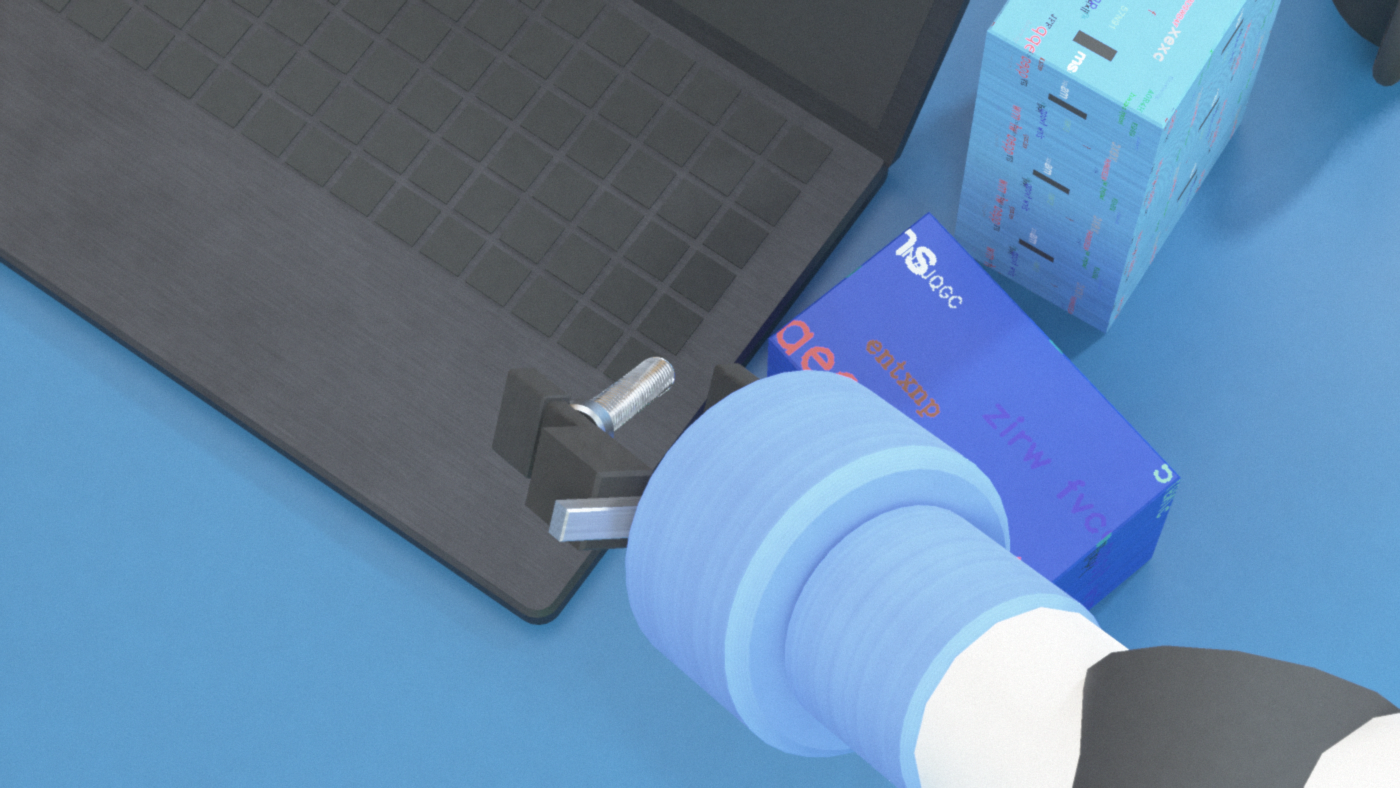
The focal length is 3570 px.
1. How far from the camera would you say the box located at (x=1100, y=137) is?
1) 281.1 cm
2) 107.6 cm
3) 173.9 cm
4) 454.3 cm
2
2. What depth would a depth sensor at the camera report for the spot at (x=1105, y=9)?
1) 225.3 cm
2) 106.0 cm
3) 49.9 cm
2
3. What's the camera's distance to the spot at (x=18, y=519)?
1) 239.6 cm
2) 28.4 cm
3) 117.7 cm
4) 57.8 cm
3
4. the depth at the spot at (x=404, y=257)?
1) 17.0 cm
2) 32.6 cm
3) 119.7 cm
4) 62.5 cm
3
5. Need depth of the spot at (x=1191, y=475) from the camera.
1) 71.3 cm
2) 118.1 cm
2
